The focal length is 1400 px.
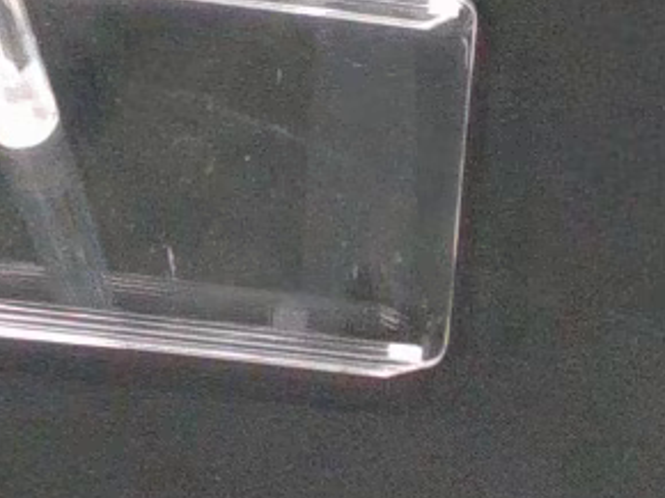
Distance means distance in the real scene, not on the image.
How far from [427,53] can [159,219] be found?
0.076 metres

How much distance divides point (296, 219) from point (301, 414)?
46 mm

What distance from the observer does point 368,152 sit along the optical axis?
12.74 inches

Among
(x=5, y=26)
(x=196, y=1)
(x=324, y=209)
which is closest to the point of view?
(x=5, y=26)

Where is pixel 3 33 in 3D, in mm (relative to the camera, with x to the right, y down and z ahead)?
(-65, -43, 285)

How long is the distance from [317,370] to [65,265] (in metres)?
0.060

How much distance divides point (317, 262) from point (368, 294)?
1.3 centimetres

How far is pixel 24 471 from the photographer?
290 millimetres

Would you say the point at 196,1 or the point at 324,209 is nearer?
the point at 324,209

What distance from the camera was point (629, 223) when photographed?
0.319 meters

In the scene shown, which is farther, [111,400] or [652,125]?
[652,125]

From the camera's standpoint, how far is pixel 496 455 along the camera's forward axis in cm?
29.5

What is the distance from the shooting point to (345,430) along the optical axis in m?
0.296

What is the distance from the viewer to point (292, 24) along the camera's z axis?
1.108 feet

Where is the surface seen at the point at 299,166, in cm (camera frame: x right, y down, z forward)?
(-0.8, -1.9, 32.2)

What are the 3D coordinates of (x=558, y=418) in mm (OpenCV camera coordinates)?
(48, 37, 299)

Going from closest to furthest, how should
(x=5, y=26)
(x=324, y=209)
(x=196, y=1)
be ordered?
(x=5, y=26) < (x=324, y=209) < (x=196, y=1)

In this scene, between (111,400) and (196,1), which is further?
(196,1)

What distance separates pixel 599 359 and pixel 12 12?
0.468ft

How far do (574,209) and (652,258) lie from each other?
2.1 cm

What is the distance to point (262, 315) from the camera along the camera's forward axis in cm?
30.6

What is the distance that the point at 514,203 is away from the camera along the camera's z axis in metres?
0.321

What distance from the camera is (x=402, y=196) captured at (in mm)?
319
